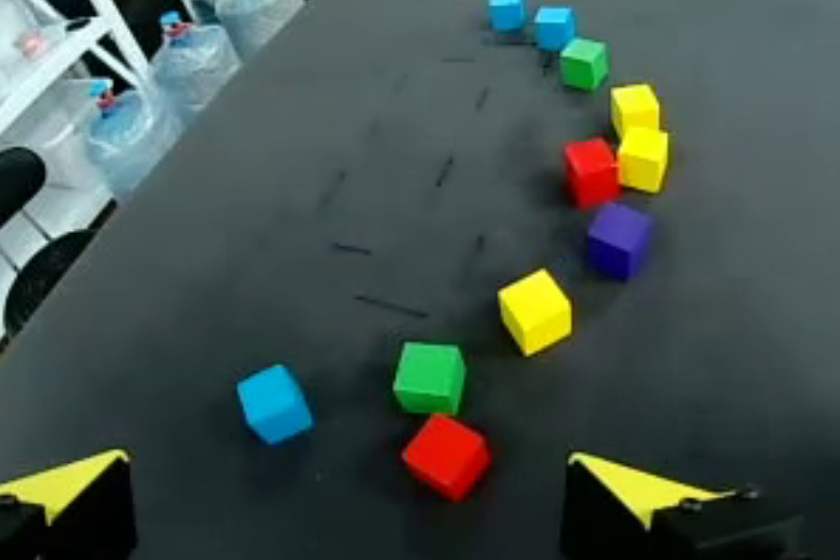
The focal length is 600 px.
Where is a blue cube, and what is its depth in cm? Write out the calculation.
Location: (275, 408)
Opposite edges: (257, 373), (289, 437)
Apparent size = sqrt((289 - 257)^2 + (437 - 373)^2) = 72 px
Actual size: about 4.1 cm
Depth = focal length * actual size / apparent size = 600 * 4.1 / 72 = 34.2 cm
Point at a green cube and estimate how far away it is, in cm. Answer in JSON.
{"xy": [434, 371], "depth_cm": 30.6}
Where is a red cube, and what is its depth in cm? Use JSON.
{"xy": [445, 456], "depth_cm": 27.1}
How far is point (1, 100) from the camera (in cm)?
137.7
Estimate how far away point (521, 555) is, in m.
0.252
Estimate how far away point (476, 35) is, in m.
0.563
